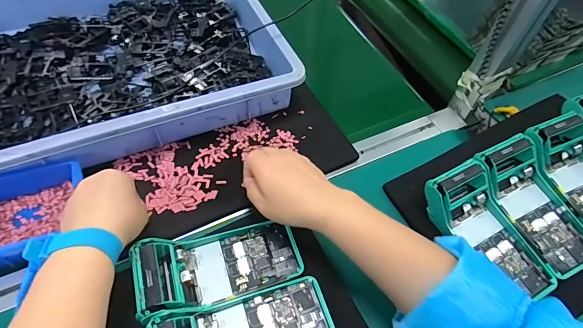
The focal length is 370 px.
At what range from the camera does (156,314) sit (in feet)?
1.137

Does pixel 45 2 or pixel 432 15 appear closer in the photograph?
pixel 45 2

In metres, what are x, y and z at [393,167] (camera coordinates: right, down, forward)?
(0.158, 0.004, 0.561)

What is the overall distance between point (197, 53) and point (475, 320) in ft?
1.749

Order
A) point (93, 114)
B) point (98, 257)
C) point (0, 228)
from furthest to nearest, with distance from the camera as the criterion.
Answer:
point (93, 114) > point (0, 228) > point (98, 257)

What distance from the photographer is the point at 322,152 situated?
53.7cm

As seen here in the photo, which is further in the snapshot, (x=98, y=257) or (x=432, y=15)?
(x=432, y=15)

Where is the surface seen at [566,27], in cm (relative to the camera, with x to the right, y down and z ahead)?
(38.4, -19.0, 48.8)

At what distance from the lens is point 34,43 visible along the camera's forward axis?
23.17 inches

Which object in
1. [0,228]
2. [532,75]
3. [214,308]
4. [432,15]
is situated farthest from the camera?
[432,15]

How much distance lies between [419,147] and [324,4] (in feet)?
1.377

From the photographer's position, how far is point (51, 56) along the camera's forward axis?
57.1 centimetres

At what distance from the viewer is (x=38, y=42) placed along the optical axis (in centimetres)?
59.1

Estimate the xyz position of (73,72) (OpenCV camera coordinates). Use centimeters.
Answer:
(-31.9, -13.6, 55.2)

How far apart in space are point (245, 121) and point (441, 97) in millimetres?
377

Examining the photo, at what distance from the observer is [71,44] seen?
1.894ft

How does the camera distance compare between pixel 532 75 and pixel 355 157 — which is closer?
pixel 355 157

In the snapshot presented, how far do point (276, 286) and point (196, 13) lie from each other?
0.479 meters

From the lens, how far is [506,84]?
58.4 centimetres

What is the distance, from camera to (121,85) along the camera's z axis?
1.817 ft

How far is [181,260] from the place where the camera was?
402 millimetres

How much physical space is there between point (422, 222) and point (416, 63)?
37.3 cm

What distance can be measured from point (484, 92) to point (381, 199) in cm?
23.3
